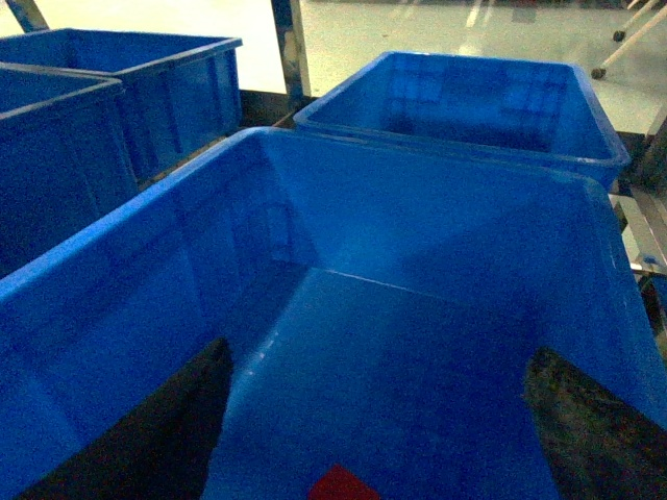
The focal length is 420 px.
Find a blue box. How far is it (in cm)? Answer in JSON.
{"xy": [515, 111], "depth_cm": 74.2}
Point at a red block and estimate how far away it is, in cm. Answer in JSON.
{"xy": [337, 481], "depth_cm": 29.7}
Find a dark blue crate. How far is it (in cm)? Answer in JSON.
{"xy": [179, 103], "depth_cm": 73.1}
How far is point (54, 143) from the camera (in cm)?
50.2
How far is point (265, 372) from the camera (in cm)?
37.7
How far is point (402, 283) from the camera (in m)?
0.458
